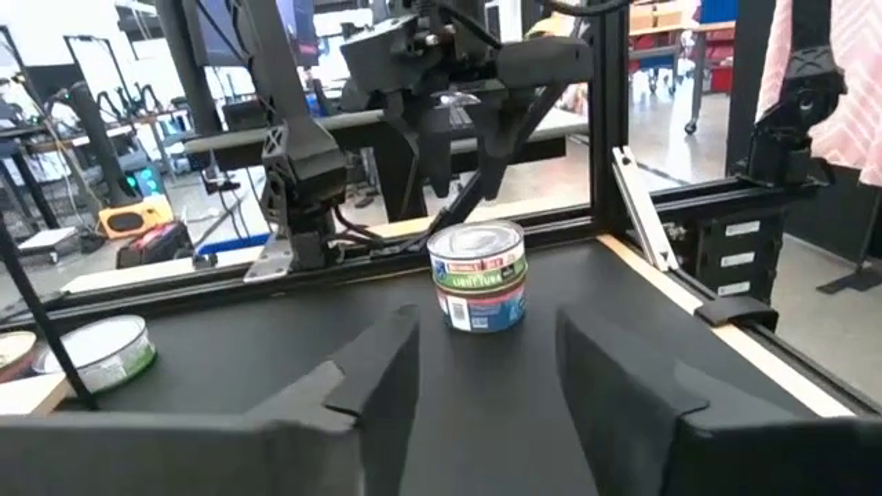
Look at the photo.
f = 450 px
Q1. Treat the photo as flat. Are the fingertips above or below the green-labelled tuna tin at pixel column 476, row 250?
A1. Below

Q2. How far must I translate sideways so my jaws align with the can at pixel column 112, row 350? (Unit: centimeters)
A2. Left 30.1 cm

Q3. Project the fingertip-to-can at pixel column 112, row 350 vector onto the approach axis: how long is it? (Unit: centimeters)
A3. Around 23.6 cm

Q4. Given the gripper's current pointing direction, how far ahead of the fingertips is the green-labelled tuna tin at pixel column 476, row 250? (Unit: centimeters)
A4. Around 25.2 cm

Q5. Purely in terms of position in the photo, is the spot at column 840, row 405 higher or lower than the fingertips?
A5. Lower

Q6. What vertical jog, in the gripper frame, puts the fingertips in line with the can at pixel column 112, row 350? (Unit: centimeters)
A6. Down 15.7 cm

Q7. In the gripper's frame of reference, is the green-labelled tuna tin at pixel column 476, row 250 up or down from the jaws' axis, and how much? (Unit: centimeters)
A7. Down 6.9 cm

